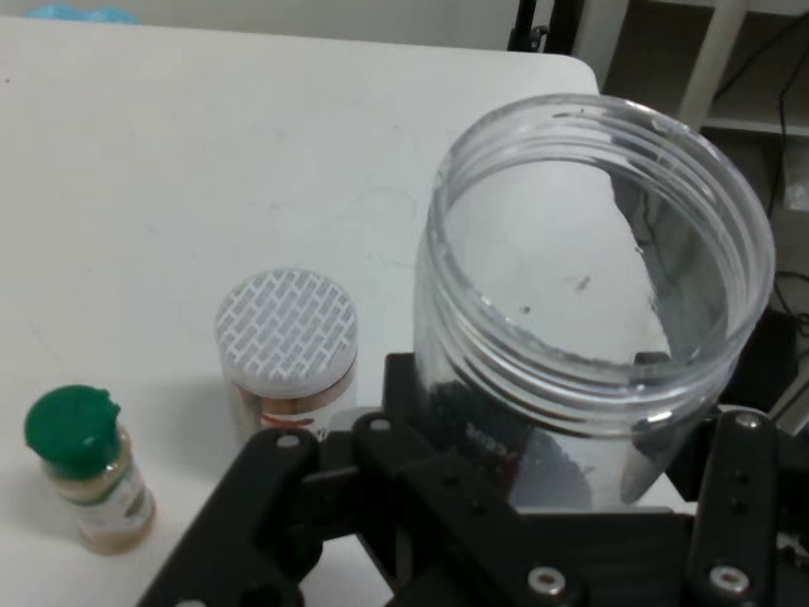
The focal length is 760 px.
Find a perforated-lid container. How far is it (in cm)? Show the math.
Pixel: (287, 321)
Edges: (220, 354), (356, 352)
Apparent span = sqrt((356 - 220)**2 + (354 - 352)**2) = 136 px
Actual span ~ 5.9 cm
Distance from the camera = focal length * actual span / apparent span = 760 * 5.9 / 136 = 33.0 cm
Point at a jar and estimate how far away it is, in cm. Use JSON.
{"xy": [77, 436], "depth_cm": 32.0}
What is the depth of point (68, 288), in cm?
50.0
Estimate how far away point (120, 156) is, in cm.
58.6
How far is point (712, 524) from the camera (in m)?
0.108
